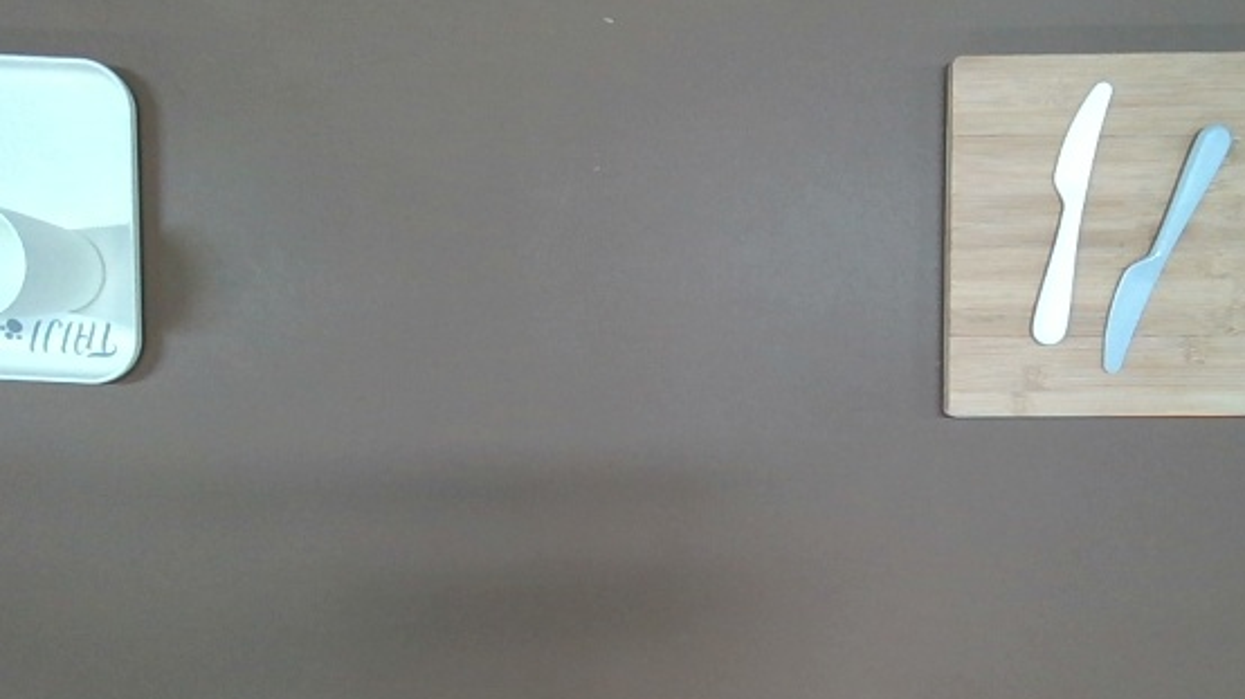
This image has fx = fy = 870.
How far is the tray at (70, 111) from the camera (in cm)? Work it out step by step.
Real size ~ 22.1 cm
Edge pixels: (71, 59), (71, 383)
Apparent size = 383 - 59 = 324 px
Depth = focal length * real size / apparent size = 870 * 22.1 / 324 = 59.3 cm
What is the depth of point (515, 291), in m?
0.604
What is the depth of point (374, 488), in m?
0.620
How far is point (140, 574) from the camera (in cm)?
63.1
